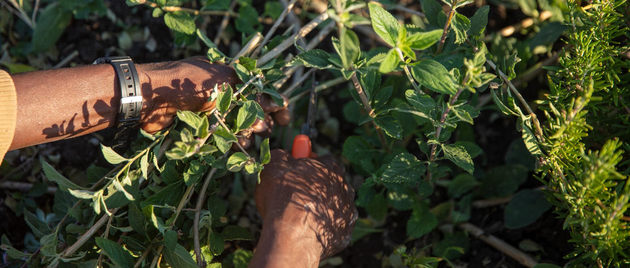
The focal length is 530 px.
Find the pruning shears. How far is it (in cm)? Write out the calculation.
Position in the image: (306, 129)
Endpoints: (301, 157), (314, 72)
Apparent size = √((314 - 301)² + (157 - 72)²) = 86 px
True size ≈ 8.1 cm
Distance from the camera = focal length · true size / apparent size = 530 · 8.1 / 86 = 49.9 cm
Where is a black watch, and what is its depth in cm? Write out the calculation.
Position in the image: (126, 97)
Endpoints: (123, 56), (124, 146)
Apparent size = √((124 - 123)² + (146 - 56)²) = 90 px
True size ≈ 7.6 cm
Distance from the camera = focal length · true size / apparent size = 530 · 7.6 / 90 = 44.8 cm
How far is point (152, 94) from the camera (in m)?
0.459
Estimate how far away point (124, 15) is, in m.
0.655
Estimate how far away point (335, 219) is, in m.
0.457
